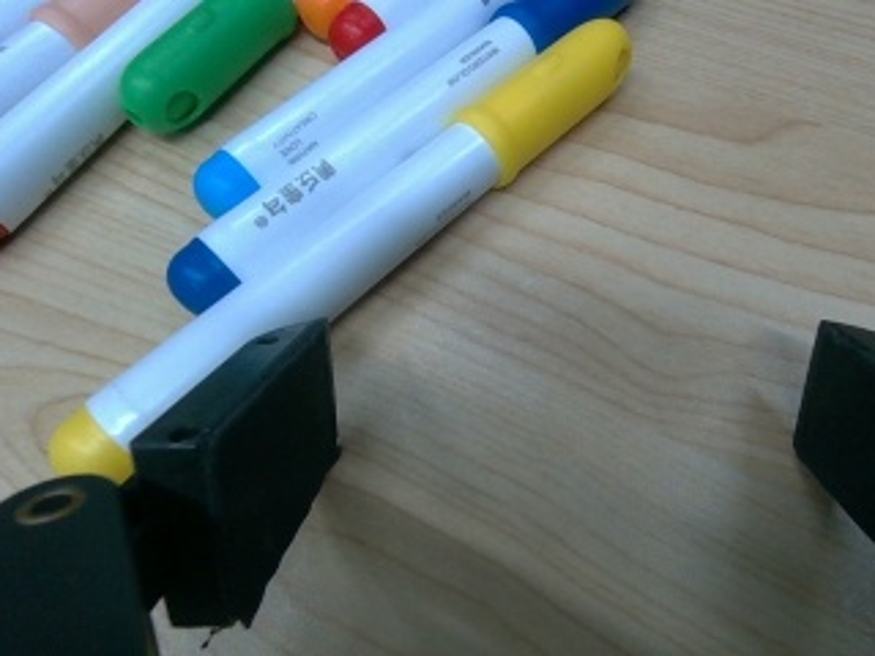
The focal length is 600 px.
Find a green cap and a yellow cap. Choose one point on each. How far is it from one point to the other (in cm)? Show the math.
Green cap: pixel (195, 61), depth ≈ 13.0 cm
Yellow cap: pixel (531, 110), depth ≈ 12.0 cm
Gap in the image plane ≈ 7.5 cm
Depth gap = 13.0 - 12.0 = 1.0 cm
Total distance = √(gap in the image plane² + depth gap²) = √(7.5² + 1.0²) = 7.6 cm
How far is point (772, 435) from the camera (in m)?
0.103
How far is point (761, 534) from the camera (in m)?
0.095
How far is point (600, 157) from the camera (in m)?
0.133
